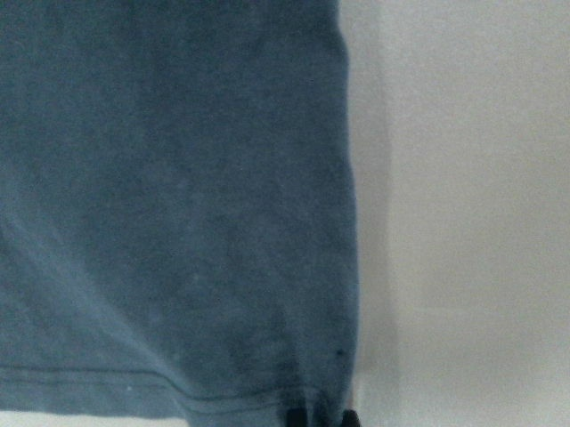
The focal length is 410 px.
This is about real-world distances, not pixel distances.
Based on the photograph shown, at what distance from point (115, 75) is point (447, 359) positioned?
0.146 meters

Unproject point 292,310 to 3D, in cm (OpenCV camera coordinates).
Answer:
(0.2, 3.3, 13.9)

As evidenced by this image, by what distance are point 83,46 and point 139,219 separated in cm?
5.8

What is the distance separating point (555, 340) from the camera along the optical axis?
13.7 cm

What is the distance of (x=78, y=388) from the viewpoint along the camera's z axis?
159 millimetres

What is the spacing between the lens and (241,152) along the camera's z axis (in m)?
0.131

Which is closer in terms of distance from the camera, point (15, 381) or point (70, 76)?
point (70, 76)

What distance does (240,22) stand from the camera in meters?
0.124

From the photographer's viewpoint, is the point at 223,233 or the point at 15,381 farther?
the point at 15,381

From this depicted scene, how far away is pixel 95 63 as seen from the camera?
131mm

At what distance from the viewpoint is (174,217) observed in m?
0.138

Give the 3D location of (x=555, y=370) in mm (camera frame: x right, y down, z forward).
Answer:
(91, 54, 139)

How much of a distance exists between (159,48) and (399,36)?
74 millimetres

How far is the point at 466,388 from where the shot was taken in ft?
0.475

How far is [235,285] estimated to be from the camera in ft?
0.458

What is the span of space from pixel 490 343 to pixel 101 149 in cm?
14.6

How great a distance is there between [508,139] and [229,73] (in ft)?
0.289

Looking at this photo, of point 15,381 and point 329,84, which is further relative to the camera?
point 15,381

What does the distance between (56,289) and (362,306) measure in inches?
4.36

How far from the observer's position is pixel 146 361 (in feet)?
0.495

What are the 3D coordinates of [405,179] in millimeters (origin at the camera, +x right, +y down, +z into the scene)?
(38, -11, 133)
